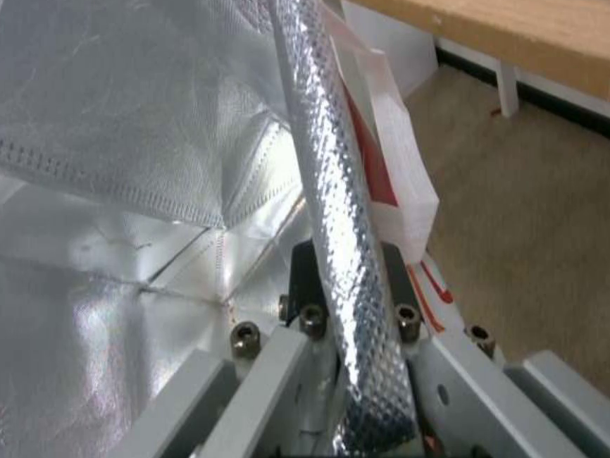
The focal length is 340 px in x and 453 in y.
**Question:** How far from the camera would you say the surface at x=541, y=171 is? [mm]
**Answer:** 989mm.

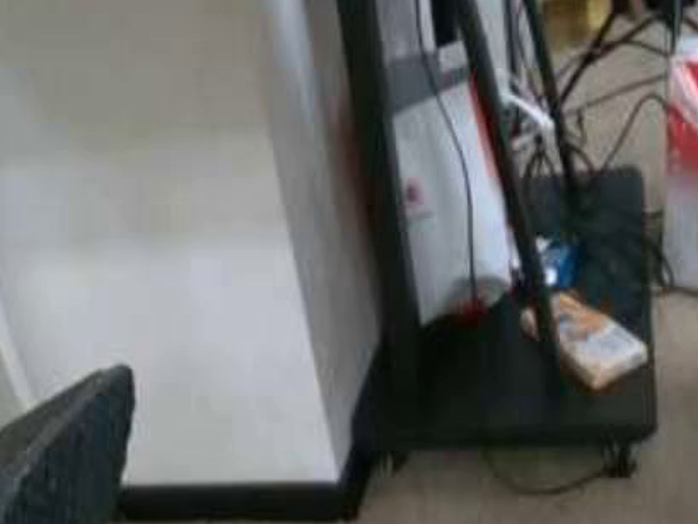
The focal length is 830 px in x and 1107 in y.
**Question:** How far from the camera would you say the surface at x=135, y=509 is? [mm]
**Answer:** 1196mm.

